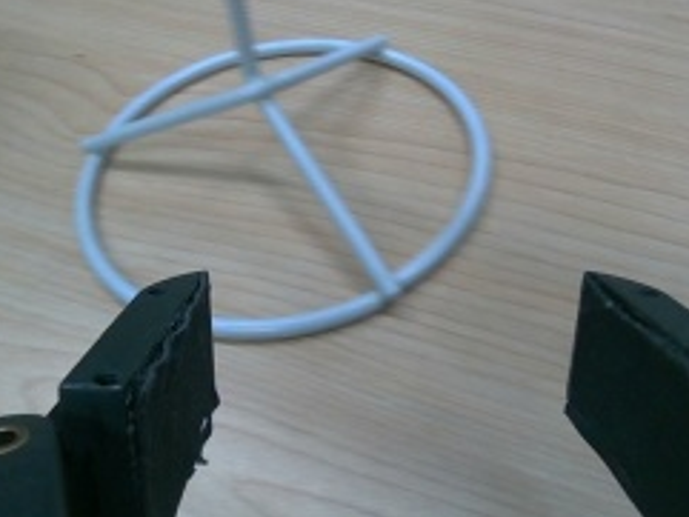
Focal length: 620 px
Prompt: Which is the more distant of the spot at (327, 221) and the spot at (438, 481)? Format: JSON
Response: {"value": "spot at (327, 221)"}

Prompt: From this vantage point, how far off is the spot at (556, 241)? Answer in inches. Format: JSON
Response: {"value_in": 6.9}

Prompt: How far away does the spot at (464, 224) sit from the point where this was shot? Answer in inches. Format: JSON
Response: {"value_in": 7.0}

